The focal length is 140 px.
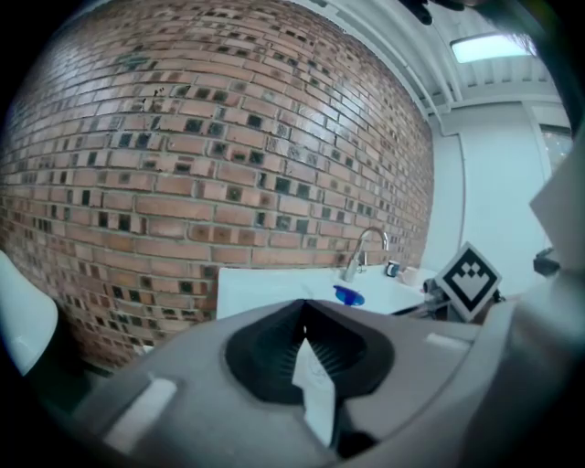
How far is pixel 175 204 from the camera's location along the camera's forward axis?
0.987 ft

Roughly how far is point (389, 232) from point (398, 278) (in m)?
0.288

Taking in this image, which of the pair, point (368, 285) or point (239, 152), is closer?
point (239, 152)

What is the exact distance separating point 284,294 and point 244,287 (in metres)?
0.127

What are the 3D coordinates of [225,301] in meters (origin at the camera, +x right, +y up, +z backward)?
(-0.182, -0.172, -0.295)

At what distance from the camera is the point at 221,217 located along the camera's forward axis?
14.48 inches

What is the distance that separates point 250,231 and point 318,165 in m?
0.336

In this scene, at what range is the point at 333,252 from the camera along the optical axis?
58.1 centimetres

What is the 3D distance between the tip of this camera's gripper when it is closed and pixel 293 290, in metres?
0.360

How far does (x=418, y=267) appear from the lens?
1234 mm

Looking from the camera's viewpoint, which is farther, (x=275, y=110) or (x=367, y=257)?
(x=367, y=257)

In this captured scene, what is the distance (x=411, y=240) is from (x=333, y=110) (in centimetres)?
114.3

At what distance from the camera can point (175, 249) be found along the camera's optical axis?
12.57 inches

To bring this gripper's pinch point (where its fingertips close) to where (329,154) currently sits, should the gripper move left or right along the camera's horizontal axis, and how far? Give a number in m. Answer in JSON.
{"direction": "right", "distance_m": 0.110}

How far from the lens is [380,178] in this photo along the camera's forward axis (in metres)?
0.654

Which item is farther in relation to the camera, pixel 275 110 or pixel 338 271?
pixel 338 271

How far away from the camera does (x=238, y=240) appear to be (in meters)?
0.401

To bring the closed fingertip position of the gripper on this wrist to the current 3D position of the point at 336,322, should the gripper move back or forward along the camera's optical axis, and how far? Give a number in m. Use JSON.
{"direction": "back", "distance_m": 0.043}

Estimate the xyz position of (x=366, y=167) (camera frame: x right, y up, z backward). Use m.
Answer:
(0.329, 0.311, -0.593)

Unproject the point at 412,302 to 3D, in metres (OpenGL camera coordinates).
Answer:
(0.553, -0.344, -0.514)

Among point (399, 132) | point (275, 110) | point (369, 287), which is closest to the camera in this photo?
point (275, 110)

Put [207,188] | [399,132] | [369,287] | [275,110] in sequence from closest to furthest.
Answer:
1. [207,188]
2. [275,110]
3. [369,287]
4. [399,132]

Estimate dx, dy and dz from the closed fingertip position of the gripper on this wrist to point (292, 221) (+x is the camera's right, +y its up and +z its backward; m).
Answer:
(-0.029, 0.088, -0.362)

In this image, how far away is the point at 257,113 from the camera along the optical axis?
34.9 cm

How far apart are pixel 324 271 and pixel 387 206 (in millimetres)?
540

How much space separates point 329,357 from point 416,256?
157.6cm

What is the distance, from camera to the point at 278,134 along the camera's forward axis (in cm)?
39.3
